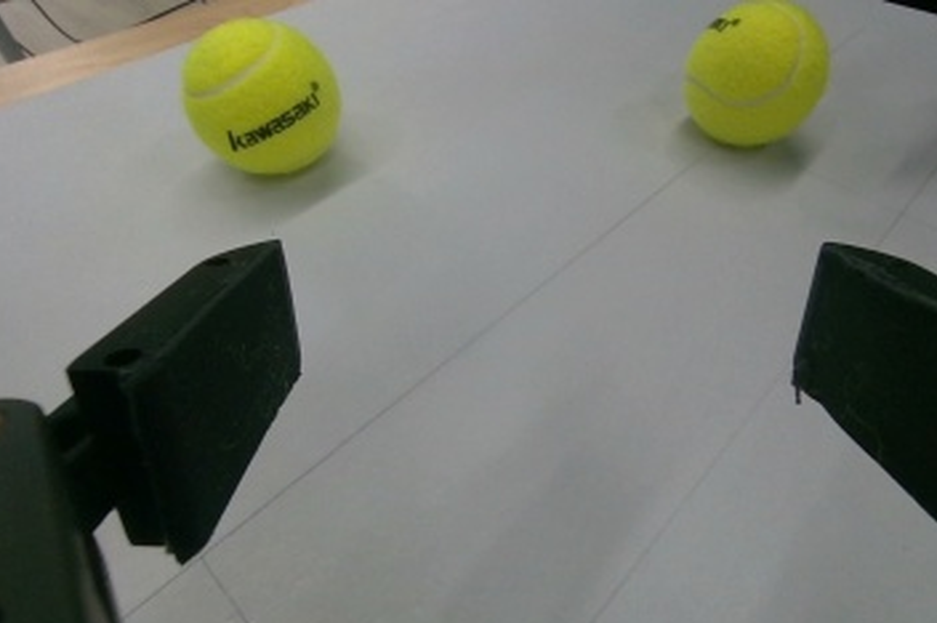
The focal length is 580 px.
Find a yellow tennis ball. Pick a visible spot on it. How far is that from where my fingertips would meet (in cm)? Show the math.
Where the fingertips would meet: at (536, 294), depth ≈ 10.8 cm
Yellow tennis ball: at (262, 102), depth ≈ 23.4 cm
Forward = object depth − fingertip depth = 23.4 − 10.8 = 12.6 cm
Right of the fingertips ≈ -10.6 cm
Down from the fingertips ≈ -8.4 cm
Straight-line distance = √(forward² + right² + down²) = √(12.6² + (-10.6)² + (-8.4)²) = 18.5 cm
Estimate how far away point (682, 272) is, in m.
0.245
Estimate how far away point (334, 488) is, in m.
0.178
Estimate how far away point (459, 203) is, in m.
0.270
